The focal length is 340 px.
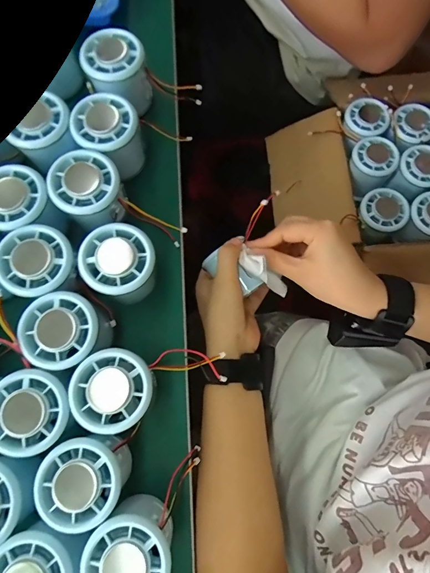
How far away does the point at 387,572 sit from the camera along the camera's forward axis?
195 millimetres

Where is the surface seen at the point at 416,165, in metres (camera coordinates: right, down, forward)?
(0.260, -0.156, 0.443)

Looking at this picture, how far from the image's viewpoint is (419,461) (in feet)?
0.73

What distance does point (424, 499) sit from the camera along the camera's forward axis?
230mm

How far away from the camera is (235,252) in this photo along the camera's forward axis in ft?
1.13

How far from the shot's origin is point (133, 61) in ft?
1.04

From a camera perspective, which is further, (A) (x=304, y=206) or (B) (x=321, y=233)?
(A) (x=304, y=206)

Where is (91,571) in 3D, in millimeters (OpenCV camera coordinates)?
(-78, 181, 217)

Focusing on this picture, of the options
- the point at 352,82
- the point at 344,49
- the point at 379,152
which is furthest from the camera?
the point at 352,82

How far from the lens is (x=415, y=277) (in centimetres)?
44.2

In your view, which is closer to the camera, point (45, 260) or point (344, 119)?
point (45, 260)

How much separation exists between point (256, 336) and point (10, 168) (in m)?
0.27

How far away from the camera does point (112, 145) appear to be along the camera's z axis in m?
0.30

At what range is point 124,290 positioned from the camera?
26.3 centimetres

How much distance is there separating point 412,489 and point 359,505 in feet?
0.15

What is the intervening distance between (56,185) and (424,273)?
1.421 ft

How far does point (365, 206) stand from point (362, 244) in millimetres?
46

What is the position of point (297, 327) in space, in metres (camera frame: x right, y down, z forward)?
(0.104, 0.052, 0.433)

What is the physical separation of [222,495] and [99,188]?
0.27 metres

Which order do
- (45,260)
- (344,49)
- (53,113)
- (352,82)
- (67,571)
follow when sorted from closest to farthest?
1. (67,571)
2. (45,260)
3. (53,113)
4. (344,49)
5. (352,82)

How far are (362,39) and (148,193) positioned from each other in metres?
0.28

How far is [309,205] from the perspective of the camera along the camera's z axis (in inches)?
17.42

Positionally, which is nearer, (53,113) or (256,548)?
(256,548)
